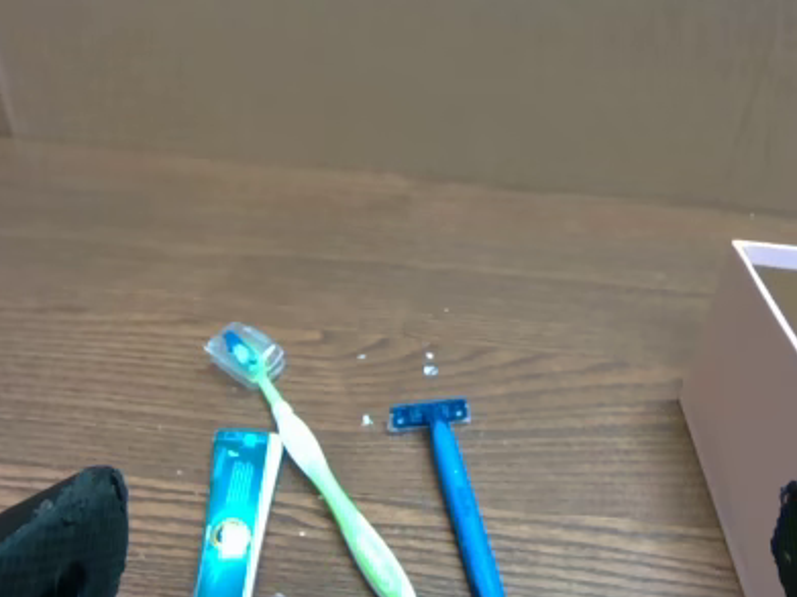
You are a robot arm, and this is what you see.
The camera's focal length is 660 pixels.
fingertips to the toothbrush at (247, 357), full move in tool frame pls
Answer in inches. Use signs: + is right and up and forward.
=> (-4.3, -4.8, 8.6)
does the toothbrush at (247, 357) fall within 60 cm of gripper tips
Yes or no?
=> yes
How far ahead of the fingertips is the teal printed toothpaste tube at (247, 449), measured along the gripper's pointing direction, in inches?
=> 6.5
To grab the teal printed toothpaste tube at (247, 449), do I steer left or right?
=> left
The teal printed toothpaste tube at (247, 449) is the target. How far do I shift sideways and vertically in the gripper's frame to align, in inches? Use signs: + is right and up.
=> (-3.8, -5.4)
